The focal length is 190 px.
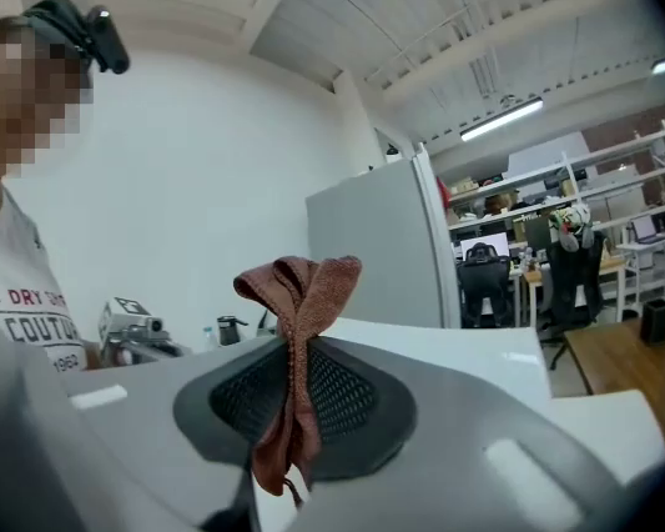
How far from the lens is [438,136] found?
2556 millimetres

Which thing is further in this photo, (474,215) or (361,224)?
(474,215)

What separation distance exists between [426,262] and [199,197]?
90.4cm

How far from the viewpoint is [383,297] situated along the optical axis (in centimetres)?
70.1

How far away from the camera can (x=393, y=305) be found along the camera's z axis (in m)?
0.683

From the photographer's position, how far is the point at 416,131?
2.406m

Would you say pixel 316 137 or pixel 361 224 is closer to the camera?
pixel 361 224

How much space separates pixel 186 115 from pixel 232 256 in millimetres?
745

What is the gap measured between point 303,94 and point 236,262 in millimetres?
1393

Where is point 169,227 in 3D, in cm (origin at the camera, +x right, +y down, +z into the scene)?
(-61.8, -13.2, 55.0)

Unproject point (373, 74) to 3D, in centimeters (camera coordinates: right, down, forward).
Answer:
(48.5, -186.3, 133.0)

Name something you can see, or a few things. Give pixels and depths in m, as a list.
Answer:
- cloth [295, 304]: 0.106 m

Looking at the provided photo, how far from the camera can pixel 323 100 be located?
49.71 inches

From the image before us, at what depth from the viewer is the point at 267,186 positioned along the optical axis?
862mm

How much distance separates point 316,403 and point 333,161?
1.401 metres

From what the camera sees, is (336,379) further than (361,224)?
No

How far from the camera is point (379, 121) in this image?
1374mm

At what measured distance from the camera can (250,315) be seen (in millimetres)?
757
